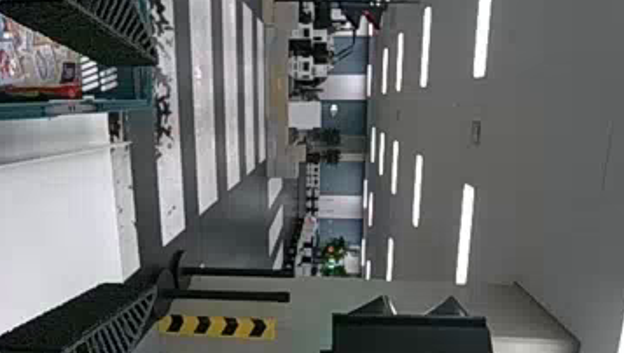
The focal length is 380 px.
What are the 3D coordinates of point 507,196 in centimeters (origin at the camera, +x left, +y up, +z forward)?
(-171.8, -17.7, 337.9)

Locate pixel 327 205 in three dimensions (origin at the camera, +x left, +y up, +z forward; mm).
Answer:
(-511, -958, 12671)

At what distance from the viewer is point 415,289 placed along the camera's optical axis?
10.006 ft

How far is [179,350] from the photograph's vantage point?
2546 mm

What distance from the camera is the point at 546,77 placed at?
2812 millimetres

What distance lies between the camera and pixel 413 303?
111.96 inches

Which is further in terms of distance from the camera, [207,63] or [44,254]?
[207,63]

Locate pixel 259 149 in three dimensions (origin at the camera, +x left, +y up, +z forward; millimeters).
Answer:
(849, 438, 6098)

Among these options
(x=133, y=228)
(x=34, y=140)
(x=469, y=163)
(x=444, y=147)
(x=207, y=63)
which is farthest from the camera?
(x=444, y=147)

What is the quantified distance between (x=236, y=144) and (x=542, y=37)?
323.5 cm

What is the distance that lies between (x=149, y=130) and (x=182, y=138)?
540 millimetres

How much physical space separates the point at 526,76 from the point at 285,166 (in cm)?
448.8

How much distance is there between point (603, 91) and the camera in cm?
222.3

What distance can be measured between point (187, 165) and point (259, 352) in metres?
1.517

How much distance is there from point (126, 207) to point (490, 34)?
3664 mm

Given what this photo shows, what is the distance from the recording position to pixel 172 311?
2.647m

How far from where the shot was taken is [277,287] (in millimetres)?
3230

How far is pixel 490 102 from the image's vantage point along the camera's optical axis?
378.2 centimetres

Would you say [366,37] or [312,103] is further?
[366,37]

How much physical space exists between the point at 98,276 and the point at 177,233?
232.1 centimetres

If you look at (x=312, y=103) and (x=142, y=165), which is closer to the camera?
(x=142, y=165)

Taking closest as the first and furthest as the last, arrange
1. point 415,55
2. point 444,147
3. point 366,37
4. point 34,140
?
point 34,140 → point 444,147 → point 415,55 → point 366,37

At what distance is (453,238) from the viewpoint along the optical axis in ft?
15.680
